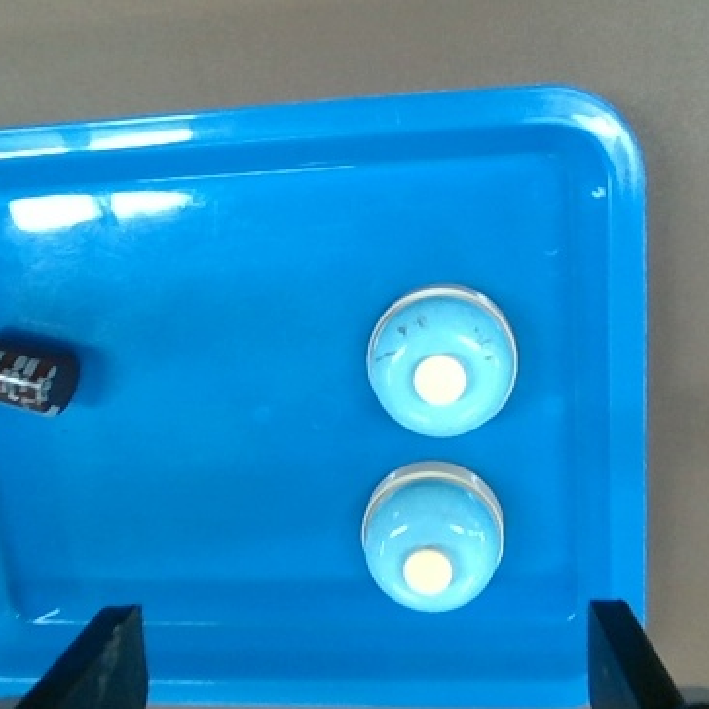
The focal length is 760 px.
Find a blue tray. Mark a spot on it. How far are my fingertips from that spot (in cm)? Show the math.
Where the fingertips would meet: pixel (365, 616), depth: about 16.4 cm
Blue tray: pixel (256, 184), depth: about 32.6 cm
Forward = object depth - fingertip depth = 32.6 - 16.4 = 16.2 cm
Right of the fingertips: about -5.8 cm
Down from the fingertips: about -12.8 cm
Distance = sqrt(forward^2 + right^2 + down^2) = sqrt(16.2^2 + (-5.8)^2 + (-12.8)^2) = 21.4 cm
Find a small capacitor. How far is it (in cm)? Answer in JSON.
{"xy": [12, 374], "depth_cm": 32.4}
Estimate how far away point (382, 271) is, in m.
0.327
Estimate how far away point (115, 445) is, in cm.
35.7
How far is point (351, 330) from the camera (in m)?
0.334
